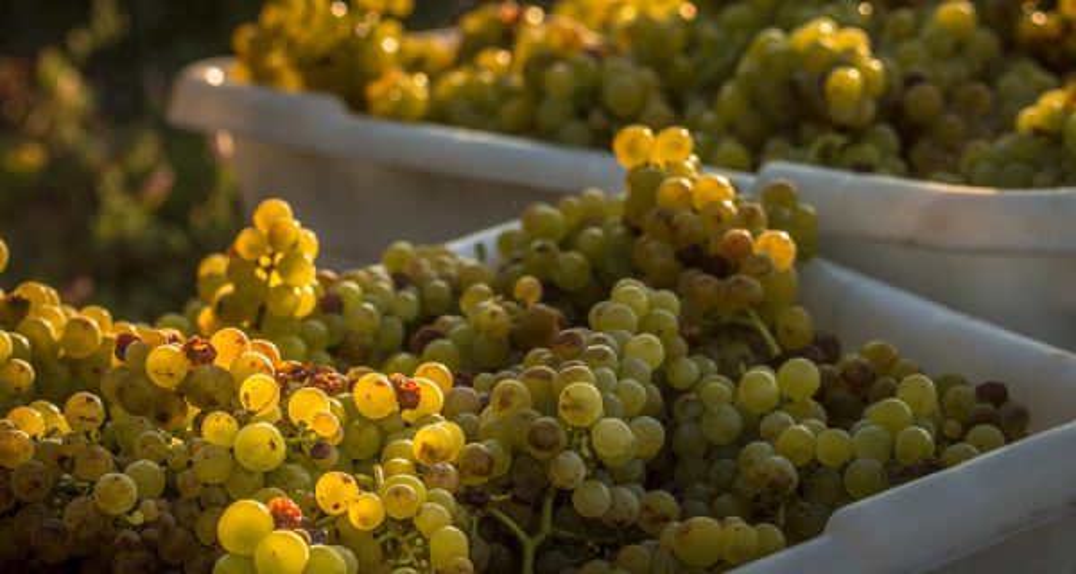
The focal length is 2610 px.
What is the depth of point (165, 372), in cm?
141.6
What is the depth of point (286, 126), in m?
2.112
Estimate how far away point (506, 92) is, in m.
2.029
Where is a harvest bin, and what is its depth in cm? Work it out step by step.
Position in the image: (373, 165)
Edges: (169, 117), (616, 187)
Apparent span = √((616 - 169)² + (187 - 117)²) = 452 px
Real span ≈ 36.0 cm
Distance from the camera = focal length × real span / apparent span = 2610 × 36.0 / 452 = 207.9 cm
